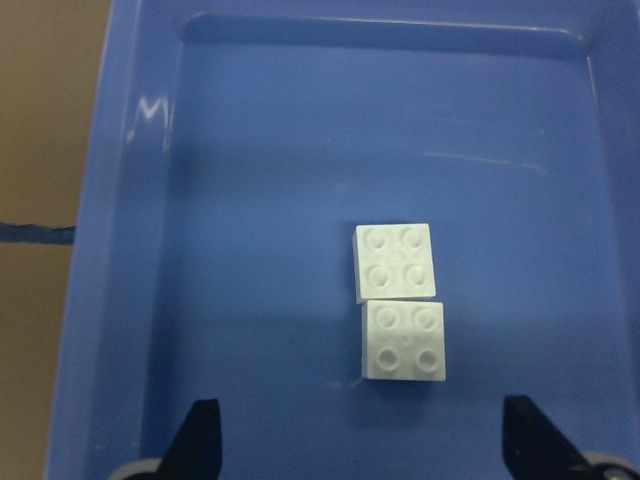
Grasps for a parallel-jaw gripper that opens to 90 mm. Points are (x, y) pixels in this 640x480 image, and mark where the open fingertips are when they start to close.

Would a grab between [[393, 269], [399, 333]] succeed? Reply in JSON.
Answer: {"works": false, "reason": "too_narrow"}

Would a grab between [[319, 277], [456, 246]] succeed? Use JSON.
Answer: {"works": true}

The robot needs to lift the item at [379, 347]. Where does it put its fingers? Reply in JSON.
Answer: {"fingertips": [[334, 302], [455, 300]]}

